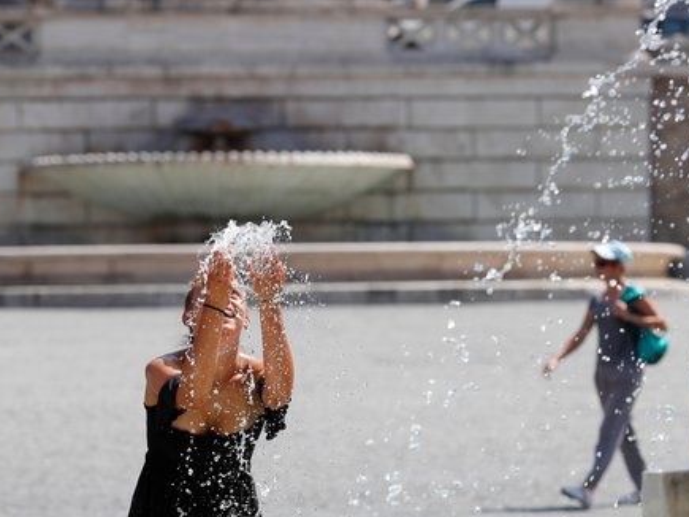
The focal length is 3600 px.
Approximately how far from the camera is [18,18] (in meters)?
46.6

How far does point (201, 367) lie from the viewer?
10.6 meters

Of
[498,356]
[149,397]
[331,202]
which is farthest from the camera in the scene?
[331,202]

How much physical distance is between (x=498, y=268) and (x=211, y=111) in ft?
19.9

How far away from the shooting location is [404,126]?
4760 cm

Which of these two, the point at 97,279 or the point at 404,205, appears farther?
the point at 404,205

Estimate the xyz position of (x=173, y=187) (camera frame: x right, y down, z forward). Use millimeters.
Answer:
(-2098, -864, 44146)

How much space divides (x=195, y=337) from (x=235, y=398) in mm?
331

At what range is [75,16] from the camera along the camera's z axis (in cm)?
4658

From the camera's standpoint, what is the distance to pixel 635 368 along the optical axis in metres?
18.3

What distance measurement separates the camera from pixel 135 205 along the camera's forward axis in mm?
45516

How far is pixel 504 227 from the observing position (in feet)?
156

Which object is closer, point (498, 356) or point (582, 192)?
point (498, 356)

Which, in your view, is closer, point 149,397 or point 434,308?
point 149,397

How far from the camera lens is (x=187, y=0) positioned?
4725cm

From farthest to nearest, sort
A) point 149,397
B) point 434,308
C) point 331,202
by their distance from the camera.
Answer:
point 331,202
point 434,308
point 149,397

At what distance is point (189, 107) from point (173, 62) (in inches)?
25.5

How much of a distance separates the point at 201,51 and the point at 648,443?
26.8 meters

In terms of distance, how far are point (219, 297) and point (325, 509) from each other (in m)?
6.95

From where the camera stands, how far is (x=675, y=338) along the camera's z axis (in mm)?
32824

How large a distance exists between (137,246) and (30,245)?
485 centimetres

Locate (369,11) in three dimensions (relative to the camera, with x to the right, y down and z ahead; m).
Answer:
(0.33, -3.24, 47.42)

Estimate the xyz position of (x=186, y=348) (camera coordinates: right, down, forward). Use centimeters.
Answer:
(-49, 28, 1110)
